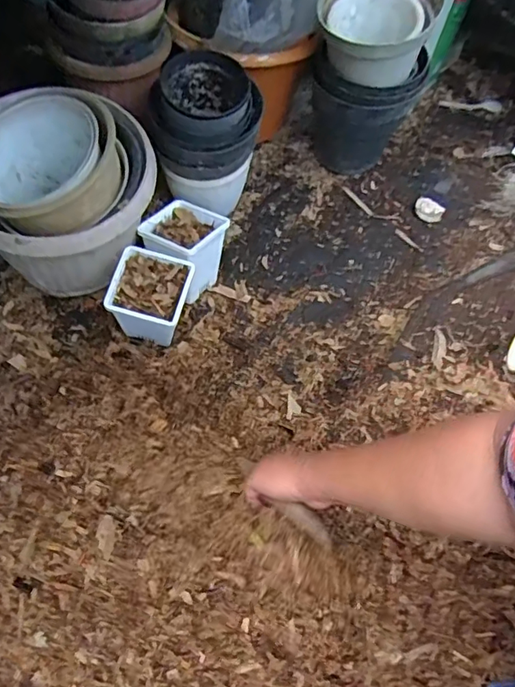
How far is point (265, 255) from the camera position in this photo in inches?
36.39

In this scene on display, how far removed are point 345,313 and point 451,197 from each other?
33.6 cm

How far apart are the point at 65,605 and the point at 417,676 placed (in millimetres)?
409

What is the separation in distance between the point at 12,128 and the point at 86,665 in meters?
0.688

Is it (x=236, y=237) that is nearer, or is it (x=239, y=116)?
(x=239, y=116)

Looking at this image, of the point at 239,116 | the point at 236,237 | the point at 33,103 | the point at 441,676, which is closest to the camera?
the point at 441,676

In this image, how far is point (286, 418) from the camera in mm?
766

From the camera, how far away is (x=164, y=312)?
2.421 feet

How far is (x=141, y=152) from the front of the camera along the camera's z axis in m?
0.725

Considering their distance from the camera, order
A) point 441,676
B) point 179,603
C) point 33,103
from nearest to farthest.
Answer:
point 179,603 < point 441,676 < point 33,103

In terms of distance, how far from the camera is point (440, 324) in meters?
0.861

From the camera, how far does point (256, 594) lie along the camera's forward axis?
21.01 inches

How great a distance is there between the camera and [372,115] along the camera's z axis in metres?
0.881

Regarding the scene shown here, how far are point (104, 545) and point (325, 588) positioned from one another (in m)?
0.251

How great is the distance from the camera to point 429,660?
583 millimetres

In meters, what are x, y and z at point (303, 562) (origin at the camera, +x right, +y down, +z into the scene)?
(0.048, 0.237, 0.535)

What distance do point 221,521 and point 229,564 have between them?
4.8 cm

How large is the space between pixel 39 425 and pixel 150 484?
17.8 centimetres

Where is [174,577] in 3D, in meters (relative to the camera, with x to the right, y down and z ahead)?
(-0.091, 0.257, 0.528)

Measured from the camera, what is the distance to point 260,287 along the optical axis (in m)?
0.897

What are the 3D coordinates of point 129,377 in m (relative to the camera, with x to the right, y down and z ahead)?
(-0.180, 0.048, 0.690)

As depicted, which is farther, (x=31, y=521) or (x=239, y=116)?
(x=239, y=116)

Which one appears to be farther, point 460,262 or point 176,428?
point 460,262
